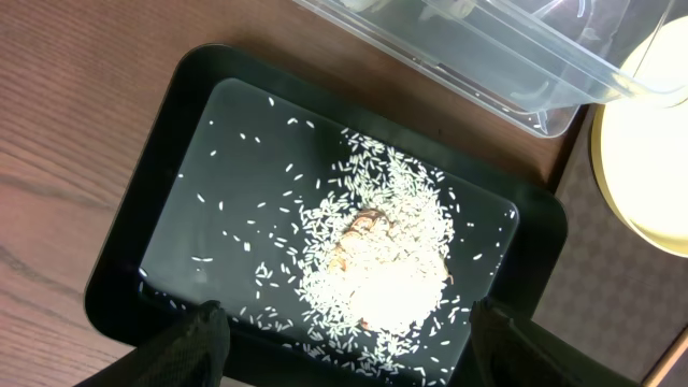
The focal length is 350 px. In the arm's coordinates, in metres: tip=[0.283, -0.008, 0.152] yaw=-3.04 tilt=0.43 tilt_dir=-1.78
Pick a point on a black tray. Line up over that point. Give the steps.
Black tray: at (130, 312)
Where the gripper would land: (314, 230)
Error right in the image ~ -0.123 m
Error up in the image ~ -0.054 m
Image right, in the arm's axes = (cos(yaw), sin(yaw)) = (cos(-3.04), sin(-3.04)) = (-0.995, -0.101)
Image up, in the arm's axes = (-sin(yaw), cos(yaw)) = (0.101, -0.995)
Move = error right * image right + error up * image up = -0.123 * (-0.995, -0.101) + (-0.054) * (0.101, -0.995) = (0.117, 0.066) m
Target = tip + move = (0.283, -0.008) + (0.117, 0.066) = (0.400, 0.058) m
Distance to move = sqrt(0.117**2 + 0.066**2) = 0.134 m
Already lined up (within 0.02 m)? 0.134 >= 0.02, so no
